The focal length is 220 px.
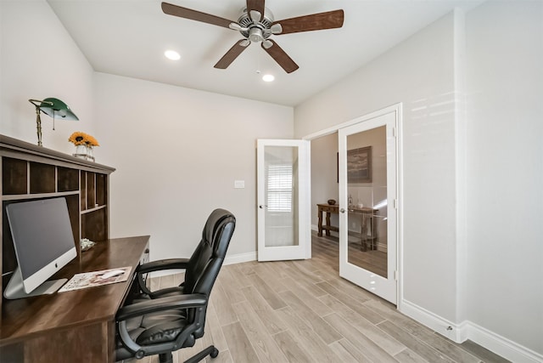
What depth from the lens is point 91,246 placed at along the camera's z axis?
195 cm

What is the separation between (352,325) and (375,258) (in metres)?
0.86

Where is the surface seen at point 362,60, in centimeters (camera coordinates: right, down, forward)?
(108, -143, 256)

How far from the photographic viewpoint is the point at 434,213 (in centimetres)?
196

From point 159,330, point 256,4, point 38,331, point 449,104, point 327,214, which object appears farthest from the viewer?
point 327,214

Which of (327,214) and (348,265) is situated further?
(327,214)

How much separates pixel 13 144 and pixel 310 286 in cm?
286

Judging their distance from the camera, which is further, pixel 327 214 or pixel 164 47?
pixel 327 214

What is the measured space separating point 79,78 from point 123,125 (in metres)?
0.70

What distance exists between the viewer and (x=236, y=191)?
3.64 meters

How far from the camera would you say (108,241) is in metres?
2.19

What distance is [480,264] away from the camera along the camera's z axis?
5.89ft

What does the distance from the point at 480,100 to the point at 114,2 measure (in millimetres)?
3093

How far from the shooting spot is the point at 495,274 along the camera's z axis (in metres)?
1.72

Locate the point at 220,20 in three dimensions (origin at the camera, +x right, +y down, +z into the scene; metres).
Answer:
(-0.39, -1.22, 1.64)

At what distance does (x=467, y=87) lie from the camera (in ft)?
6.05

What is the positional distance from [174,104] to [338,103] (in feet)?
7.87

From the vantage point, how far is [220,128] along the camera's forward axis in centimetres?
354

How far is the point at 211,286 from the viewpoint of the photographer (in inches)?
51.1

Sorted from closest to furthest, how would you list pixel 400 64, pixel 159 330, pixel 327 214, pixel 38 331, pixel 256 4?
pixel 38 331 → pixel 159 330 → pixel 256 4 → pixel 400 64 → pixel 327 214

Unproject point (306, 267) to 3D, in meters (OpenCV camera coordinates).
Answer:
(0.55, 1.35, 3.40)

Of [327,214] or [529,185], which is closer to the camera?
[529,185]

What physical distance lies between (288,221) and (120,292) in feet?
9.60
